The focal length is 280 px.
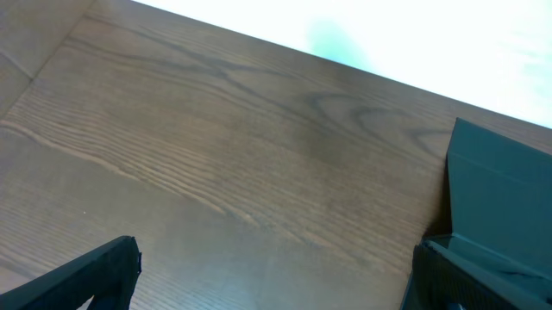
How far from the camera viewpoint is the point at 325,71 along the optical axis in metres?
0.560

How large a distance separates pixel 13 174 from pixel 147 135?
23.2 centimetres

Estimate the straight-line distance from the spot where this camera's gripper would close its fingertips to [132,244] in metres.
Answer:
0.048

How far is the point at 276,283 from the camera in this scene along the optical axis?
1.408 feet

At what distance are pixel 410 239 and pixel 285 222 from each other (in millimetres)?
205

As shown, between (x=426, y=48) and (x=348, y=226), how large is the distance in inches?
12.62

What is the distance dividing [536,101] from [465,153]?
0.458 feet

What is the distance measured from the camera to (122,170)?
1.594 feet

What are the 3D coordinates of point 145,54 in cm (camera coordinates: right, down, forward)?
(-27.1, -20.6, 56.9)

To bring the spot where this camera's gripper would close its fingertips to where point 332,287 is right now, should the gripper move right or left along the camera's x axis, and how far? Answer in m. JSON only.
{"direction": "right", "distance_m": 0.085}

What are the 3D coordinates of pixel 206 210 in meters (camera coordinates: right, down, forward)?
(-0.119, 0.092, 0.465)

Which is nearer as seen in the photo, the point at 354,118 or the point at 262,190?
the point at 262,190

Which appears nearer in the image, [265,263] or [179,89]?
[265,263]

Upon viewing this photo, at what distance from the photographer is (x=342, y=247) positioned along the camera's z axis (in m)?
0.449

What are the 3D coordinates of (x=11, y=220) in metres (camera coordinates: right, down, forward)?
(-0.436, 0.106, 0.454)

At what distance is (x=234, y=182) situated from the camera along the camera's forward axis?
48.2cm

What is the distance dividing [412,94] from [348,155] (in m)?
0.187

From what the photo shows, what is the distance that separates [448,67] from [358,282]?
1.277ft

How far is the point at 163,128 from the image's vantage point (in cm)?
51.4

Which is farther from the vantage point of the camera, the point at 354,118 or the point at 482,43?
the point at 354,118

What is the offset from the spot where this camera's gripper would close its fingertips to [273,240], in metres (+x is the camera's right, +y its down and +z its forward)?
(-0.006, 0.104, 0.356)

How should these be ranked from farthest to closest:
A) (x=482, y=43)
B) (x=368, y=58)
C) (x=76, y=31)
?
(x=76, y=31) > (x=368, y=58) > (x=482, y=43)

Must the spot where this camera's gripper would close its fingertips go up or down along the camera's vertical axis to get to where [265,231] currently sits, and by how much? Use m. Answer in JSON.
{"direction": "down", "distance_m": 0.090}

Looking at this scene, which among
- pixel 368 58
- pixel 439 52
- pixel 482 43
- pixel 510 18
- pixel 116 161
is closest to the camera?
pixel 510 18

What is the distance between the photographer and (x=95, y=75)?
0.550m

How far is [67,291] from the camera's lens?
0.065m

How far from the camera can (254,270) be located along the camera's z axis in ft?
1.427
